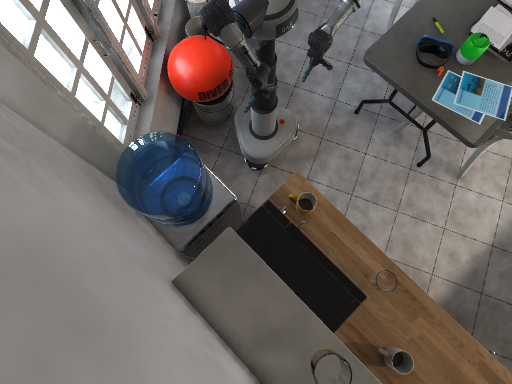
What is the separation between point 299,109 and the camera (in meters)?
2.63

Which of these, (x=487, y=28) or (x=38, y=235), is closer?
(x=38, y=235)

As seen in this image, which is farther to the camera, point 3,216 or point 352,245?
point 352,245

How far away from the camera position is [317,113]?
2624mm

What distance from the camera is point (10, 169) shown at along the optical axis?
56.4 cm

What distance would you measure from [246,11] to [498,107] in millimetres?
1396

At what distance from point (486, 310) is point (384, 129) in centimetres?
133.9

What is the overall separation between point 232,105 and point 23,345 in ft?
7.83

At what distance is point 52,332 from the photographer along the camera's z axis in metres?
0.32

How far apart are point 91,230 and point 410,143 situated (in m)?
2.38

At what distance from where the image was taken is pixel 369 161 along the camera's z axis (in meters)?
2.53

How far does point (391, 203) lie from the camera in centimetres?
245.3

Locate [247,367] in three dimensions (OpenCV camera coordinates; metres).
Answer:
(-0.020, 0.407, 0.840)

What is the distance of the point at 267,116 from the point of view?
6.638 ft

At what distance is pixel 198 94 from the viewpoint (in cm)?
202.2

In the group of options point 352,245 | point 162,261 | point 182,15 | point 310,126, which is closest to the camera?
point 162,261

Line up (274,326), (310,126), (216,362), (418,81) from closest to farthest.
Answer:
(216,362) → (274,326) → (418,81) → (310,126)

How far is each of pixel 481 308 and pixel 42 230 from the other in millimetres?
2568

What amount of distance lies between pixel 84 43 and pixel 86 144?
0.40 meters

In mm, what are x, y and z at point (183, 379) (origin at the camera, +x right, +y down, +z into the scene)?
(-95, 246, 476)

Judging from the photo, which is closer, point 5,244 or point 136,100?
point 5,244

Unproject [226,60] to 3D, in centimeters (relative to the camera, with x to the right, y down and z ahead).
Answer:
(-16.4, -73.1, 201.4)

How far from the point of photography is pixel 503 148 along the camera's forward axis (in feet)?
8.31
